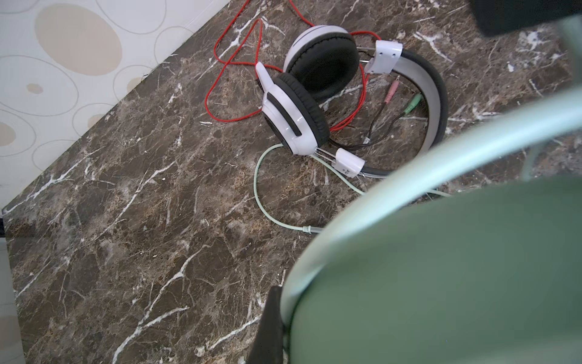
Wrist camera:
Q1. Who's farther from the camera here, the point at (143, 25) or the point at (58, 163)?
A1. point at (58, 163)

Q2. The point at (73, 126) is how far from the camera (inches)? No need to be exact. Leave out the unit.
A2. 17

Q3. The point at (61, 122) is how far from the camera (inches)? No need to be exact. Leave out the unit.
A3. 16

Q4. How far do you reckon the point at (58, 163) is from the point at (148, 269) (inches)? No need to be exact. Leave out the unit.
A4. 13

